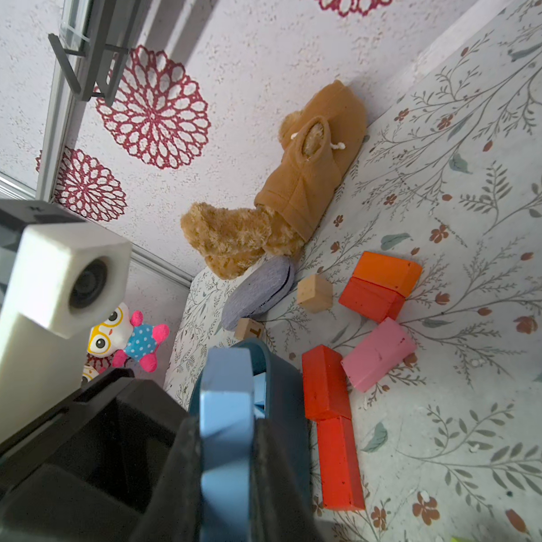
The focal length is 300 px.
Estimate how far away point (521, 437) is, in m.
0.177
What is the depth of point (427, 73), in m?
0.383
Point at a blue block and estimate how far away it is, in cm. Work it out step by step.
Location: (216, 482)
Opposite edges: (202, 445), (252, 445)
Apparent span = 252 − 202 = 50 px
Physical span ≈ 1.3 cm
Distance = focal length × physical span / apparent span = 300 × 1.3 / 50 = 7.8 cm
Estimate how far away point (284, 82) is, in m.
0.465
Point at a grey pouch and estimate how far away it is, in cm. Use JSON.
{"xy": [264, 288], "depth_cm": 42.9}
